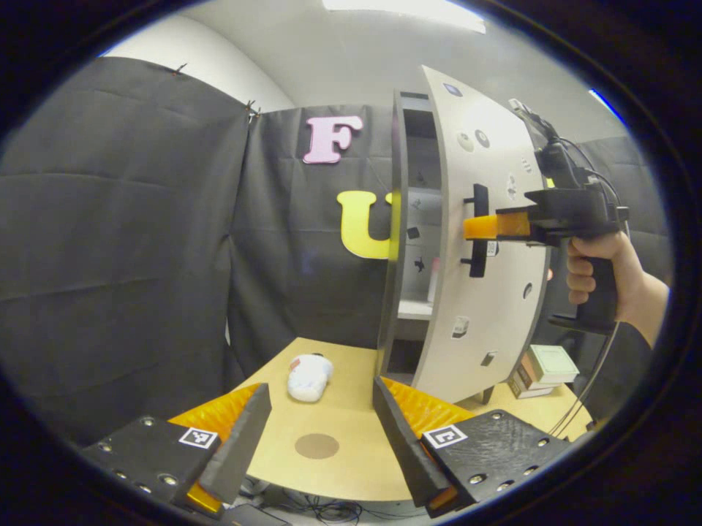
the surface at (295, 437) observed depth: 39.8 cm
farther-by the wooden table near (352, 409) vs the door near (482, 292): 16.5 cm
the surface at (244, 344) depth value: 99.5 cm
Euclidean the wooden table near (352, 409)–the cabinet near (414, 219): 71.5 cm
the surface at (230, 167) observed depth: 93.1 cm
